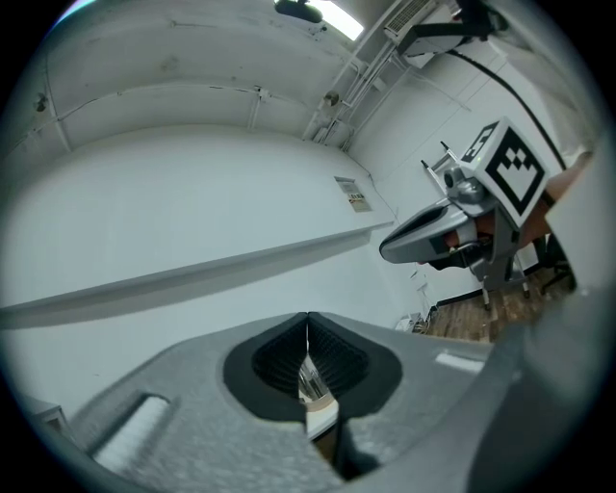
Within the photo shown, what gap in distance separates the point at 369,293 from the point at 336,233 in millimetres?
674

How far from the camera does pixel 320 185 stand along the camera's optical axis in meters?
1.433

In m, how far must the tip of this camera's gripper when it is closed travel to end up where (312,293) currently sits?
0.983

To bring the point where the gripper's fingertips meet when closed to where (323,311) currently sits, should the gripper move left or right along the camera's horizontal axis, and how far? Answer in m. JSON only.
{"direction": "right", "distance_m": 0.108}

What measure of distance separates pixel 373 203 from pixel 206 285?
2.019 meters

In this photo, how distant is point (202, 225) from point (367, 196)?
187.1 centimetres

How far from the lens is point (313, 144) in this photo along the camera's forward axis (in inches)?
73.10

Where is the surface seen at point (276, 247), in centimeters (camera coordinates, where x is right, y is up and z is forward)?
(-20.4, -2.4, 92.4)

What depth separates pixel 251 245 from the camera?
2.691 feet

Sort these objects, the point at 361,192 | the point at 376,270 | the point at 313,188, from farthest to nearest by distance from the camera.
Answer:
the point at 361,192, the point at 376,270, the point at 313,188

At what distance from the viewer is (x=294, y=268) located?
41.89 inches

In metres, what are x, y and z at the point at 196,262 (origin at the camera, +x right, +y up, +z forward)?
(-0.572, -0.094, 0.636)

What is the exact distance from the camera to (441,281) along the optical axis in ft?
4.907

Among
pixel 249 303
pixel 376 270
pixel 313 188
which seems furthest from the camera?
pixel 376 270

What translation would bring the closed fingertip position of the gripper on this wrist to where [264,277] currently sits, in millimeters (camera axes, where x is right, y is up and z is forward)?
(-302, -171, 822)

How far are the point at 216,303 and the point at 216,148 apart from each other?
1.260m

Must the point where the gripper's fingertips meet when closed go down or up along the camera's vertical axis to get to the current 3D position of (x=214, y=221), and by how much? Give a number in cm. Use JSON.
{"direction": "up", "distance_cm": 18.6}

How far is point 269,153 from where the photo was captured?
4.275 feet

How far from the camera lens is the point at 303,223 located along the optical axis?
1.081m

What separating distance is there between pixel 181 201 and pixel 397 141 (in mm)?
2560

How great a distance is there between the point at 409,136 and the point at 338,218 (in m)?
1.669

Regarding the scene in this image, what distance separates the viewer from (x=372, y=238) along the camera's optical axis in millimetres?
1718

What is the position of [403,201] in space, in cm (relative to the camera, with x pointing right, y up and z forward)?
(137.4, 61.3, 182.9)

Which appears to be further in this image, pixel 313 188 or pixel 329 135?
pixel 329 135

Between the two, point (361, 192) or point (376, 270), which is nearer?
point (376, 270)

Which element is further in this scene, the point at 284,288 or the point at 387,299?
the point at 387,299

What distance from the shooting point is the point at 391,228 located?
1.953 m
